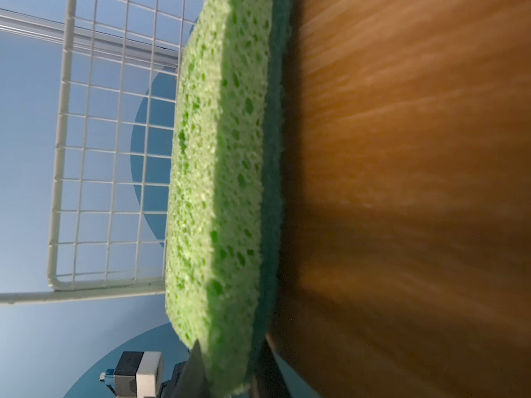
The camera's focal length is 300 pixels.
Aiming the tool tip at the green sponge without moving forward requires 0.1 cm to the right and 3.9 cm up.
